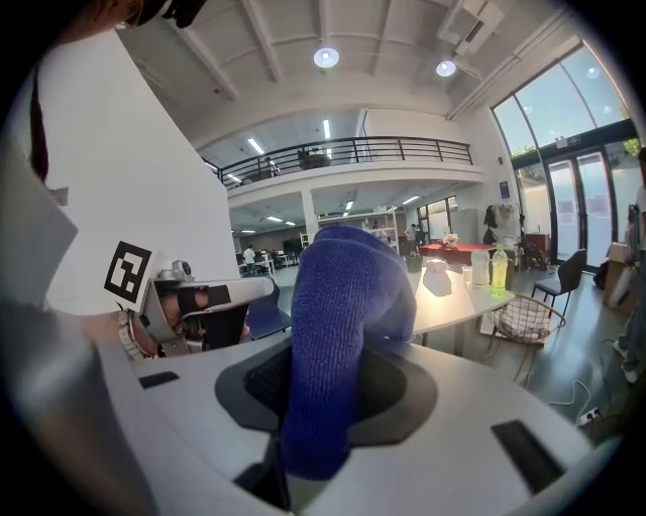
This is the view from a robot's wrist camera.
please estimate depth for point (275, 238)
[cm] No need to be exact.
798 centimetres
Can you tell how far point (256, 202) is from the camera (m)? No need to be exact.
3.86 metres
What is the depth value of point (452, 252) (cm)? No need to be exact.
168 centimetres
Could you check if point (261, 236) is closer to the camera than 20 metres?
yes
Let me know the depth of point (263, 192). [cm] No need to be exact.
363 centimetres
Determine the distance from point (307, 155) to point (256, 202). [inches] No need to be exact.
75 inches
